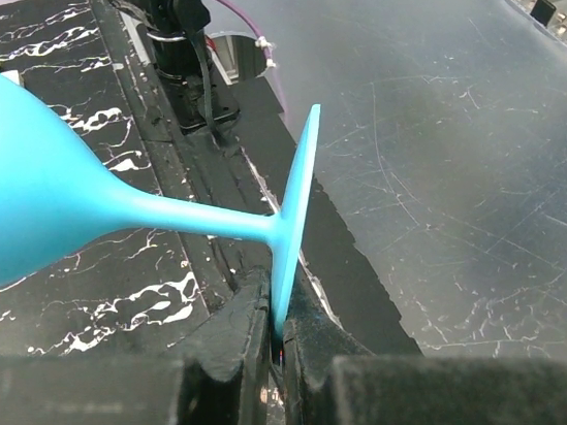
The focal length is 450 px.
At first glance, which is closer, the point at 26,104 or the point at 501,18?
the point at 26,104

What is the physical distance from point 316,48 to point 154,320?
0.384 m

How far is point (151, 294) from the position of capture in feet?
1.274

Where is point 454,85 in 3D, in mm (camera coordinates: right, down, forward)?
(204, -152, 535)

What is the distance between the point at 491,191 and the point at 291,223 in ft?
1.303

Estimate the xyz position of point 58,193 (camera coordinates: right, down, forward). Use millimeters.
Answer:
(-61, -5, 121)

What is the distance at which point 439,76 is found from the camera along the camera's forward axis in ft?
1.777

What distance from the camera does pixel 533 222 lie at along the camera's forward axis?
43.2cm

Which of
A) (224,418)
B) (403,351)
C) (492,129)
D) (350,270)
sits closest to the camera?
(224,418)

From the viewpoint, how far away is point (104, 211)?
0.128 m

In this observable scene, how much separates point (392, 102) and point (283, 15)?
20.5 centimetres

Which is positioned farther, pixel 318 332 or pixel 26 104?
pixel 26 104

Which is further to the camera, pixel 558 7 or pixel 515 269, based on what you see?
pixel 558 7

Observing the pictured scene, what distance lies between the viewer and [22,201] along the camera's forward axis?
0.116 meters

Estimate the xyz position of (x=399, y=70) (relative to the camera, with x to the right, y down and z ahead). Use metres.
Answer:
(0.140, -0.172, 0.545)

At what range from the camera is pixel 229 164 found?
46.9 cm

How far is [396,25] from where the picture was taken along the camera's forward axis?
23.37 inches

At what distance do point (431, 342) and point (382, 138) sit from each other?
224 mm

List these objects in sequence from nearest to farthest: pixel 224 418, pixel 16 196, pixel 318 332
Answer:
1. pixel 224 418
2. pixel 318 332
3. pixel 16 196

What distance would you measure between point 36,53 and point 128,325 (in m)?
0.394

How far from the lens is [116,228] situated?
134 mm

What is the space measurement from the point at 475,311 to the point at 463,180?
14.2 cm

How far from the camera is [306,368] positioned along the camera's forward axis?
0.069 metres
